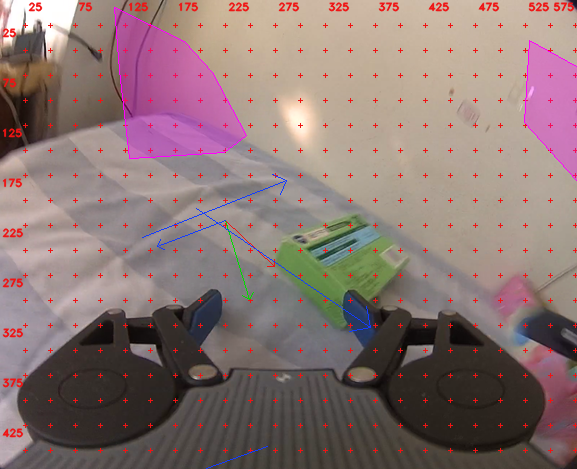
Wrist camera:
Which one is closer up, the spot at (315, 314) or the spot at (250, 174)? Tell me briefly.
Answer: It looks like the spot at (315, 314) is nearer.
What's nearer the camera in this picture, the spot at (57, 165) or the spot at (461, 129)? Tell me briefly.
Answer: The spot at (57, 165) is nearer the lens.
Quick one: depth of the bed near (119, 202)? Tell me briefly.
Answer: Roughly 0.174 m from the viewpoint.
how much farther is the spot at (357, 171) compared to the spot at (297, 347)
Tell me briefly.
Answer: 0.210 m.
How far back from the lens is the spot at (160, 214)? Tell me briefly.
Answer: Its depth is about 0.184 m.
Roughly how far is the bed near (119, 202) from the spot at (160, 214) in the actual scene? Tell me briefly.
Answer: 0.035 m or so.
